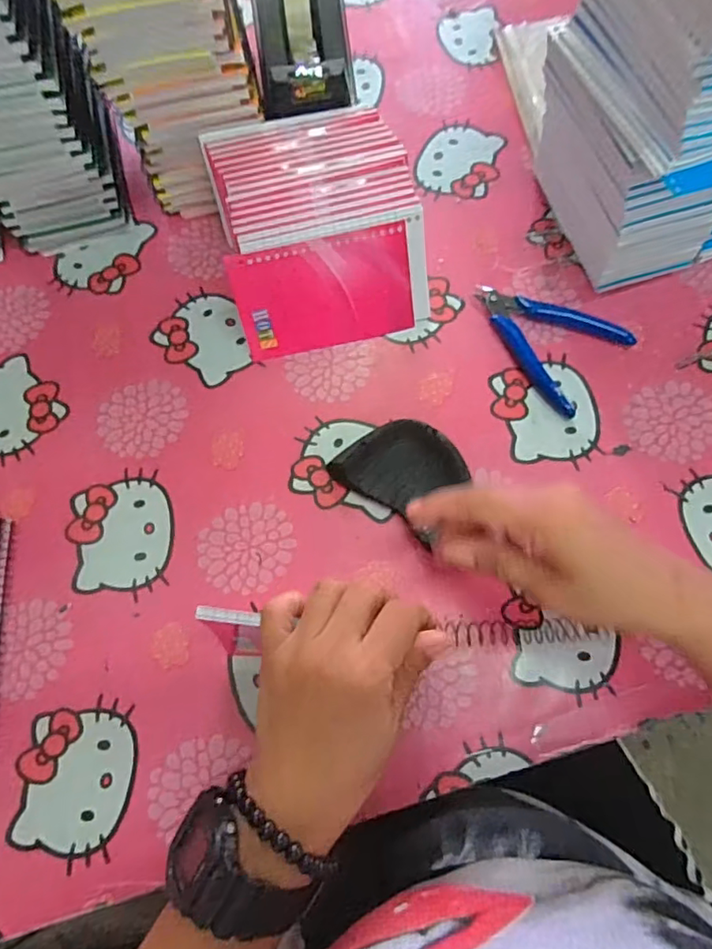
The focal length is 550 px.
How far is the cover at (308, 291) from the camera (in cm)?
41.2
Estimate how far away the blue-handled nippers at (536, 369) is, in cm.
42.8
